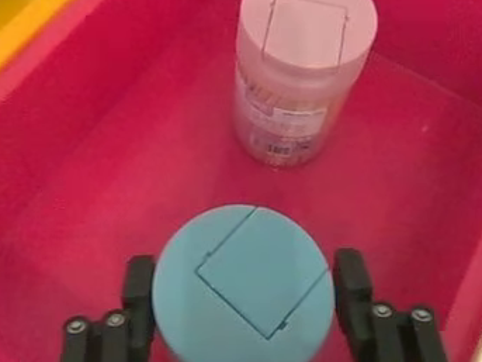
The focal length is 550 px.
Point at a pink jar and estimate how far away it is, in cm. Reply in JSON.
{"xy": [307, 37], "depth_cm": 19.1}
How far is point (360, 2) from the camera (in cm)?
19.8
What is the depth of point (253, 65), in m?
0.20
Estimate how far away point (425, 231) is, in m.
0.24
